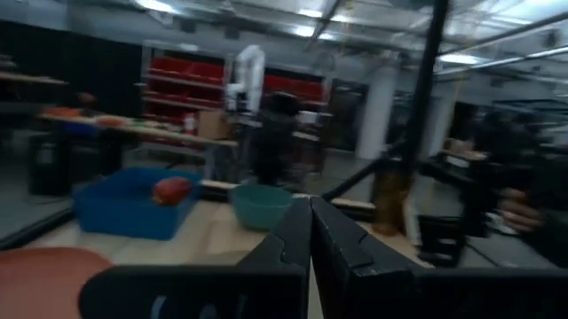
Between the point at x=85, y=157 and the point at x=370, y=225, the more distant from the lens is the point at x=85, y=157.
The depth of the point at x=192, y=236 is 0.6 m.
Measured from the camera, the point at x=232, y=42 is 4.6 m away.
The estimated depth of the point at x=462, y=81 from the camera is 4.6 m.
The point at x=370, y=225 and the point at x=232, y=42 sit about 4.5 m from each other.
Depth comparison of the point at x=493, y=97 and the point at x=166, y=77: the farther is the point at x=493, y=97.
